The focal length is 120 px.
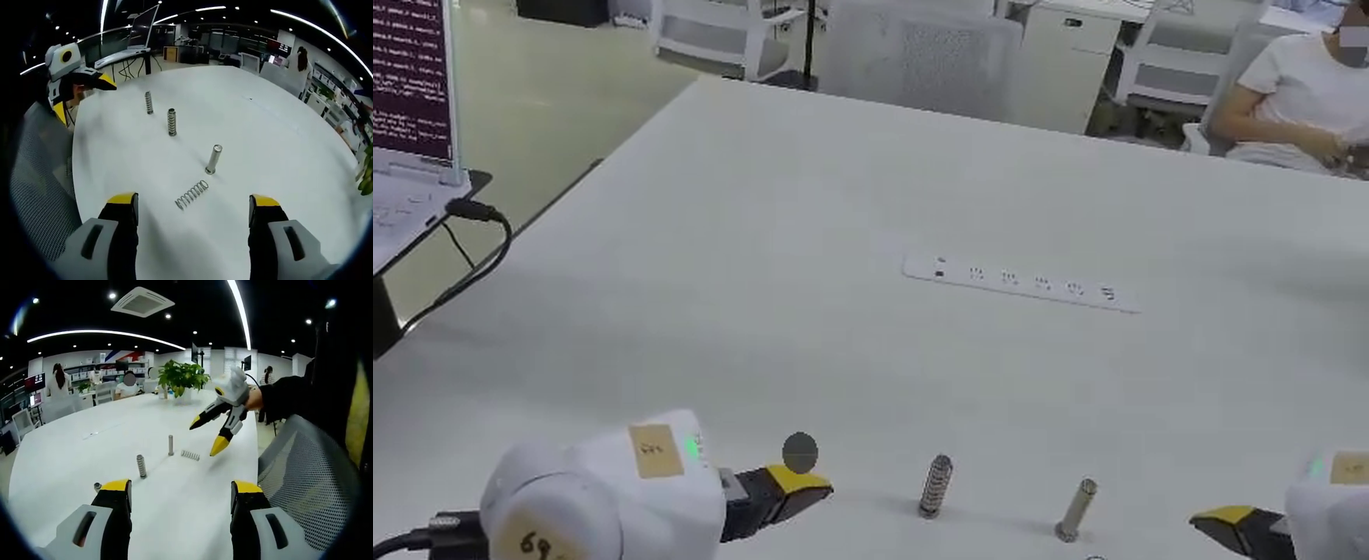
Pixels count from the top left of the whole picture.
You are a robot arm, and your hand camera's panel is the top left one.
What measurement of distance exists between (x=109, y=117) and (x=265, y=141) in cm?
42.0

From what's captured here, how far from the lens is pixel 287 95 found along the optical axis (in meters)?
0.60

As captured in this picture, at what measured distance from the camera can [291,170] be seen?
20.4 centimetres

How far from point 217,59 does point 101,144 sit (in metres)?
5.54

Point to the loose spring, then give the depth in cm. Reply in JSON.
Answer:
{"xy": [191, 194], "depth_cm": 16.9}

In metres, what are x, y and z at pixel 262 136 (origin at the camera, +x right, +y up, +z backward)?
(0.178, 0.015, -0.272)

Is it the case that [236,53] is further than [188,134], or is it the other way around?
[236,53]

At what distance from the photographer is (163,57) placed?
163.83 inches

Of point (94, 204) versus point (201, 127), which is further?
point (201, 127)

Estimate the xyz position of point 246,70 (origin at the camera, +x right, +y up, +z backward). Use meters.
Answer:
(1.150, 1.514, -2.047)

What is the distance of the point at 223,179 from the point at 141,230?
0.15 metres

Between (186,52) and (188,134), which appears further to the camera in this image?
(186,52)

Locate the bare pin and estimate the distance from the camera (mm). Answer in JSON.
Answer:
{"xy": [213, 159], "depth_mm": 171}

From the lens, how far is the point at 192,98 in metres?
0.38

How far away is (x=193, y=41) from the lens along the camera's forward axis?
3.70 m

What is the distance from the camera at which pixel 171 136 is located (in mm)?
250

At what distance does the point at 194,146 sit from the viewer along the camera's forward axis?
235 mm

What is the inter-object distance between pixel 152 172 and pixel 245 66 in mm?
2737

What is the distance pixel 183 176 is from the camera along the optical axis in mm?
190
